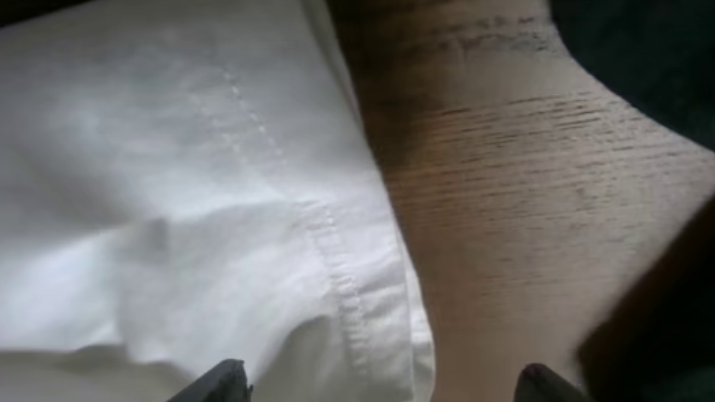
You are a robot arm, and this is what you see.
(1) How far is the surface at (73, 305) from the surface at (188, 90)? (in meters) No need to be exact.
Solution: 0.09 meters.
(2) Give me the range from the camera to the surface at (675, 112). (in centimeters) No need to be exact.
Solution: 8 centimeters.
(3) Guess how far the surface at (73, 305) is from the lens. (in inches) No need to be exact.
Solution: 5 inches.
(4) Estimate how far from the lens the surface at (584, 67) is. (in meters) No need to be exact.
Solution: 0.08 meters.
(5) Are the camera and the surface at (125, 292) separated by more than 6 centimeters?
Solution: Yes.
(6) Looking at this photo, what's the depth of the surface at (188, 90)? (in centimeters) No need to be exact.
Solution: 7 centimeters.
